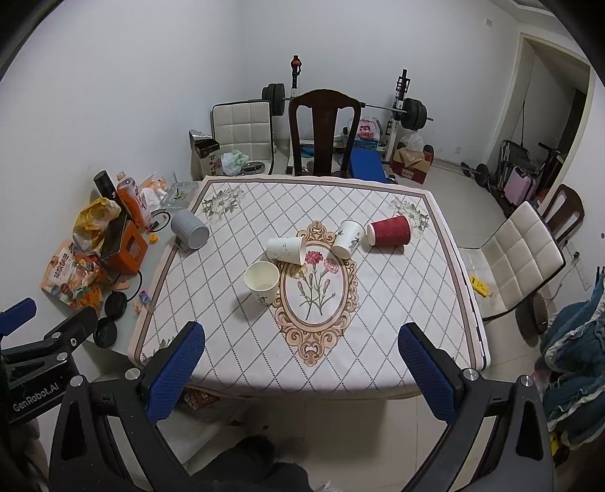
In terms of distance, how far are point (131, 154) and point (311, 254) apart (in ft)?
2.601

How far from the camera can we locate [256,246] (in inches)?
25.10

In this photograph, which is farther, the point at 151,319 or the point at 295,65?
the point at 295,65

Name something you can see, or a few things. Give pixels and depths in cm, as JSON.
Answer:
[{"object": "grey mug", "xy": [190, 235], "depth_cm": 57.4}, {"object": "red ribbed cup", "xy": [390, 231], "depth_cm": 59.5}, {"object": "tablecloth", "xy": [397, 303], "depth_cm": 53.7}]

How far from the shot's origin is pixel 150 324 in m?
0.483

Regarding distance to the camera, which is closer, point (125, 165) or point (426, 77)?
point (125, 165)

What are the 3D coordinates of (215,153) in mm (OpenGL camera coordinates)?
(-475, 574, -1146)

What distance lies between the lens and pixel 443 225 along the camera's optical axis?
707mm

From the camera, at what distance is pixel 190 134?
1.083 m

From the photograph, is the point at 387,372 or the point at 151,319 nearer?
the point at 387,372

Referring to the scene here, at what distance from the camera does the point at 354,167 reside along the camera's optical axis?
1765 millimetres

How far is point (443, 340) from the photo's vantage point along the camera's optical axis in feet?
1.547

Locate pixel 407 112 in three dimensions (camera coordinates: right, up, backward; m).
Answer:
(0.975, 1.321, -1.677)

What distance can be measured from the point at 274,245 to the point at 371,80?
2.239m

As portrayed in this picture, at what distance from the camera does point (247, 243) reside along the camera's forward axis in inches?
25.33

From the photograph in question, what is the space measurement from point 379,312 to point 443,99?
2617 mm

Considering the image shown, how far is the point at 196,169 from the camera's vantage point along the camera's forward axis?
3.985 feet

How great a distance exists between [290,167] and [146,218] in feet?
5.618
